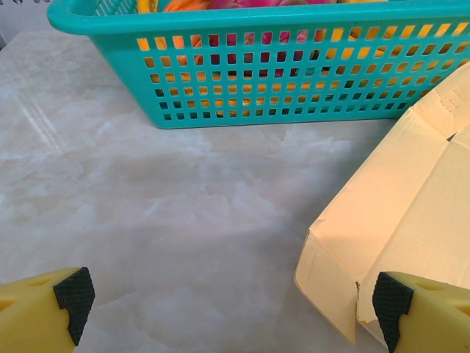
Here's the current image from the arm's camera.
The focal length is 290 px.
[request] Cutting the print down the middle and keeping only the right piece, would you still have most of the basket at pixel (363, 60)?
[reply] Yes.
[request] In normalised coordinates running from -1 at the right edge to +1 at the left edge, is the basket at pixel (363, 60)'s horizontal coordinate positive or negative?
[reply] Negative.
